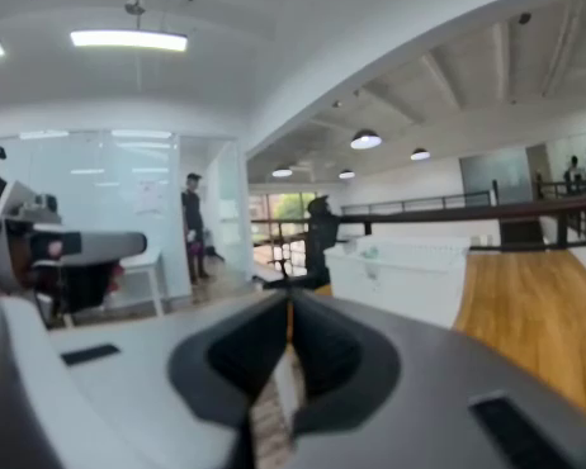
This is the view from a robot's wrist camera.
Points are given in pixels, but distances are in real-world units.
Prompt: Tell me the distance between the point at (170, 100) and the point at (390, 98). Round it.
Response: Roughly 5.0 m

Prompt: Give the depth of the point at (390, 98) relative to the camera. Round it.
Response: Roughly 3.8 m

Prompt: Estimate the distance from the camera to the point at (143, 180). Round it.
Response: Roughly 2.1 m

